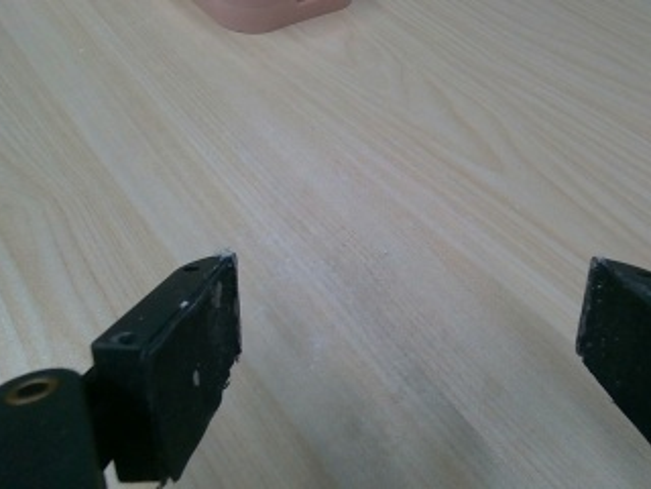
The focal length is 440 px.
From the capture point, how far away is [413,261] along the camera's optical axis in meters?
0.156

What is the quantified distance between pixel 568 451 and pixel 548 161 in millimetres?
121

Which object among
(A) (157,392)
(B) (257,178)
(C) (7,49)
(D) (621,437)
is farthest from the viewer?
(C) (7,49)

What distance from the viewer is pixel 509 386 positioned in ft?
0.430

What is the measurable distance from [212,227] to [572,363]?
0.425ft

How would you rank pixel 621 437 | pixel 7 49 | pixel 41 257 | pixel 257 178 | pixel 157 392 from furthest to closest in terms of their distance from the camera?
pixel 7 49
pixel 257 178
pixel 41 257
pixel 621 437
pixel 157 392

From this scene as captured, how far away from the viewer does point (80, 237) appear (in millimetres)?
157

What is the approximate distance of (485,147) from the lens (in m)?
0.191

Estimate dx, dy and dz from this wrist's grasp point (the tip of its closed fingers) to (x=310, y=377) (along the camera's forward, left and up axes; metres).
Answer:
(0.020, 0.023, -0.033)

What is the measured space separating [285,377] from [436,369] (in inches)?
1.79

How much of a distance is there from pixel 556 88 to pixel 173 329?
0.745ft

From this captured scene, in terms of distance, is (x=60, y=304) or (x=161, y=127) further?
(x=161, y=127)

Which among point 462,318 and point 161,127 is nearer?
point 462,318

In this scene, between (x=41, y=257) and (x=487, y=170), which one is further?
(x=487, y=170)

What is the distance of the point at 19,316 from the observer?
0.458ft

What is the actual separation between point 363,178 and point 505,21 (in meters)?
0.161

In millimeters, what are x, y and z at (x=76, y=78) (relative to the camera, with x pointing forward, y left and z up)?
(203, 108, 73)

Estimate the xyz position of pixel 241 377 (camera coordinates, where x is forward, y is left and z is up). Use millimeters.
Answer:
(131, 24, -39)

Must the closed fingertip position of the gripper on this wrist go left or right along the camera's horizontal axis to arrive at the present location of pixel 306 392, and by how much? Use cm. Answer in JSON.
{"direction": "left", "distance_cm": 2.4}

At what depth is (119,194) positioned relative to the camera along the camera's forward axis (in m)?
0.168

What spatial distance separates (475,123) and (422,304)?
10.1 centimetres

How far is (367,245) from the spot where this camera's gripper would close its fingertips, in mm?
48

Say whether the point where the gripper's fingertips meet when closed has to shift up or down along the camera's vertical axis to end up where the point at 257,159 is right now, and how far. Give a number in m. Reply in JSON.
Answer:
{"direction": "up", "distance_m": 0.040}

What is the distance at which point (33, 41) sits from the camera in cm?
21.5

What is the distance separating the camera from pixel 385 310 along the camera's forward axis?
0.474 ft

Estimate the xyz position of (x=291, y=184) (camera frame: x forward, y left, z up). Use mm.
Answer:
(174, 12, 23)

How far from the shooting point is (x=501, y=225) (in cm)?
16.6
